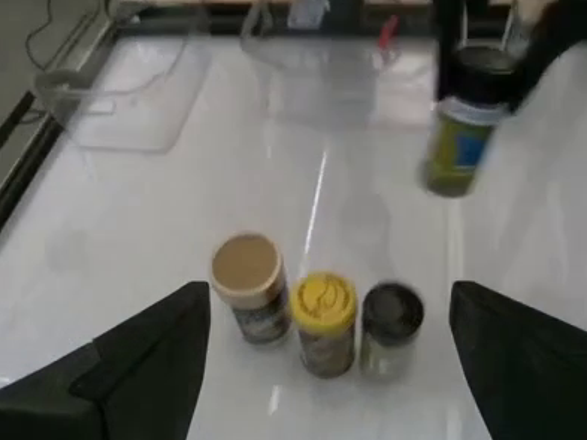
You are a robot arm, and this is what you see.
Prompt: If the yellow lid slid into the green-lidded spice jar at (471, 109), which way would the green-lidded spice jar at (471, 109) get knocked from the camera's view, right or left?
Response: Right.

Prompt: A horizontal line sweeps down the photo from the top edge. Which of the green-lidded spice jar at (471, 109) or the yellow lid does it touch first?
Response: The green-lidded spice jar.

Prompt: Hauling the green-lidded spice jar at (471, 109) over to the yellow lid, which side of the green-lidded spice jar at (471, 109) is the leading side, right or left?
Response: Left.

